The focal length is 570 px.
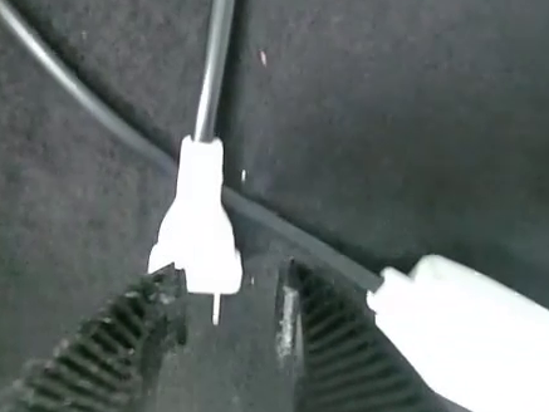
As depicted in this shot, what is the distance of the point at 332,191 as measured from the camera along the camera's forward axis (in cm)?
14.6

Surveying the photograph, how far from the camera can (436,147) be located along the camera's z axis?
0.14 meters

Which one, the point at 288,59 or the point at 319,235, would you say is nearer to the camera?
the point at 288,59

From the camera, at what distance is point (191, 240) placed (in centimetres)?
14.1

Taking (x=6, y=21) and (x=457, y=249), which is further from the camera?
(x=457, y=249)

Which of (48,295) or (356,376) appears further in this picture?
(48,295)

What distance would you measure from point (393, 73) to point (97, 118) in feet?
0.23

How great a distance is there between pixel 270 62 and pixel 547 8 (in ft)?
0.20

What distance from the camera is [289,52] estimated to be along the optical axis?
0.425 feet

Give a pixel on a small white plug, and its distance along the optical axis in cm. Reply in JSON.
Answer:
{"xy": [199, 229], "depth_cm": 14.1}

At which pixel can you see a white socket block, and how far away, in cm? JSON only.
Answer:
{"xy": [485, 342], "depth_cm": 14.4}

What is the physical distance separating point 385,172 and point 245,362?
7.2 cm

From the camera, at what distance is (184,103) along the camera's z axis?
0.13 metres

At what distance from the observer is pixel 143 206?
0.482 ft

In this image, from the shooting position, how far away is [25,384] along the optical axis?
8.9 centimetres

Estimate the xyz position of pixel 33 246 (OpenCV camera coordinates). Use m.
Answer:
(-0.066, 0.011, 0.152)

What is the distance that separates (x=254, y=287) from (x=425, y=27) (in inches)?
3.12

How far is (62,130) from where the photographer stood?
0.14 metres

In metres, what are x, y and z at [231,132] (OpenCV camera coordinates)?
(-0.010, -0.018, 0.138)
